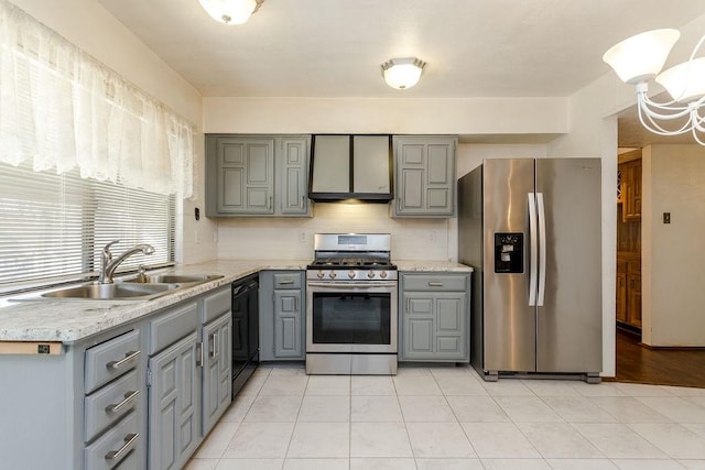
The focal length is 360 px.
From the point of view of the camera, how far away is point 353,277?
3043 millimetres

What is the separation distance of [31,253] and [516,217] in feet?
9.94

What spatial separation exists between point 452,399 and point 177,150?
111 inches

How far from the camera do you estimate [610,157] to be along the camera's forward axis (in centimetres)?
290

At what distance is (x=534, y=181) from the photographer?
284 centimetres

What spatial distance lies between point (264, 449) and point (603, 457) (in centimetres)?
182

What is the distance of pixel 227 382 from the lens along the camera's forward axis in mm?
2299

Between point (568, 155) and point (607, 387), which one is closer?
point (607, 387)

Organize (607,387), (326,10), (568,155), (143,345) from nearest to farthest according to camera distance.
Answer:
(143,345) < (326,10) < (607,387) < (568,155)

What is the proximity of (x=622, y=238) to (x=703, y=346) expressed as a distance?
151cm

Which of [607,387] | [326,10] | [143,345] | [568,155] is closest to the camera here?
[143,345]

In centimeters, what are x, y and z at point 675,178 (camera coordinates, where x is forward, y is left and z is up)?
(382, -342, 60)

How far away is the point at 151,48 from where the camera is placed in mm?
2459

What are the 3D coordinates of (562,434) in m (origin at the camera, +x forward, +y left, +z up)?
(2.15, -1.25, -1.19)

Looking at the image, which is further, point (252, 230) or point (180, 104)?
point (252, 230)

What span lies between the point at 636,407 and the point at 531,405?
0.71m

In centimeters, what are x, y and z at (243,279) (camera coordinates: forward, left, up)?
(269, 81, -33)

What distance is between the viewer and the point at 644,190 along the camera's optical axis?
3900 mm

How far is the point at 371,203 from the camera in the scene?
3.60 m

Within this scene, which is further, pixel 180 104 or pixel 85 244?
pixel 180 104

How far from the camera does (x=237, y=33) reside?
2254 mm

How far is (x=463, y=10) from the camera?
2.01 metres

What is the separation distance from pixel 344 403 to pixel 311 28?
2475 mm
